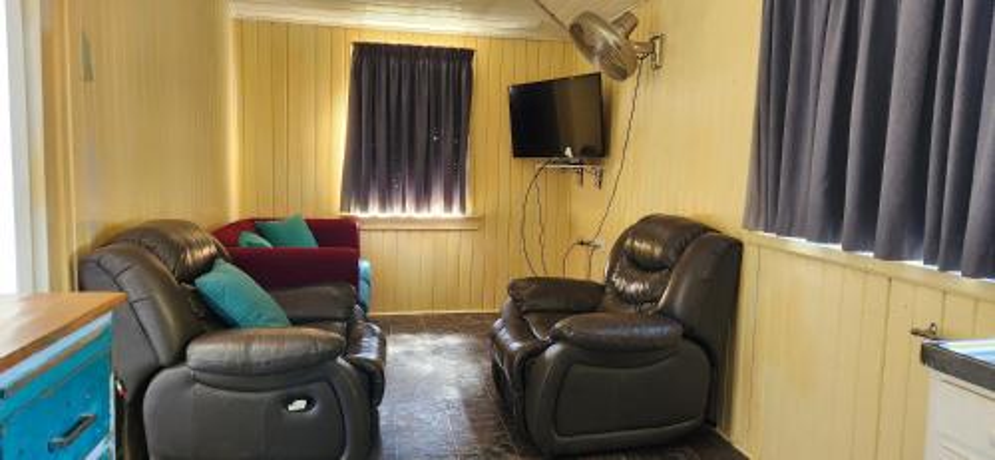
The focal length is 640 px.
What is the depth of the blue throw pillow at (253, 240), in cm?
348.1
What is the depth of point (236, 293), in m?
2.496
